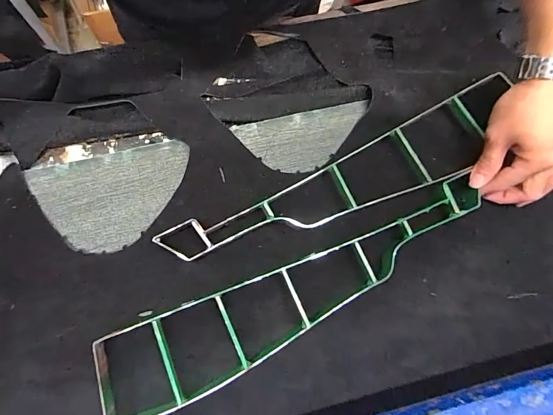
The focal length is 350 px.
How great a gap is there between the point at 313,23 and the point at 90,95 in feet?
1.056

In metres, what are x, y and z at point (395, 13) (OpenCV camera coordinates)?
(0.167, -0.280, 0.504)

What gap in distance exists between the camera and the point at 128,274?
408mm

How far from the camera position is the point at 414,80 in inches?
19.69

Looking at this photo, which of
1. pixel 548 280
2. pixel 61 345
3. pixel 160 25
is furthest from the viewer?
pixel 548 280

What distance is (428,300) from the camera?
1.433 ft

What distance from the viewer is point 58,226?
39.4cm

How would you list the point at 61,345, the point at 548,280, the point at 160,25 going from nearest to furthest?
1. the point at 61,345
2. the point at 160,25
3. the point at 548,280

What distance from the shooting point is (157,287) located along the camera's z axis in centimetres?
41.3

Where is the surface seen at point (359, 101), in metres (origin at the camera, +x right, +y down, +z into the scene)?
(0.109, -0.145, 0.480)

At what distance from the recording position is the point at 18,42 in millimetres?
1080

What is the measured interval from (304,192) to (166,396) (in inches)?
10.87

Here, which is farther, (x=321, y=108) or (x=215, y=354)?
(x=321, y=108)

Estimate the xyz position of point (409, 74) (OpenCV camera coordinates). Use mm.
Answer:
(184, -188, 503)

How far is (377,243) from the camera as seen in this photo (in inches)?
16.36

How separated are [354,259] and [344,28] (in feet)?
1.077

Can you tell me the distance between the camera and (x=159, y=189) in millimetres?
420

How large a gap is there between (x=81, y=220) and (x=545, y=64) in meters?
0.521

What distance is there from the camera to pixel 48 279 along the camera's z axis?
0.389 meters

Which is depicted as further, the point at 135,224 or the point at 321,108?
the point at 321,108

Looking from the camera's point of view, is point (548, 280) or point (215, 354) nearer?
point (215, 354)

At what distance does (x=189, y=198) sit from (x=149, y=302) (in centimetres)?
13.2

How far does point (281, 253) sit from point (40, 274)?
0.287 m
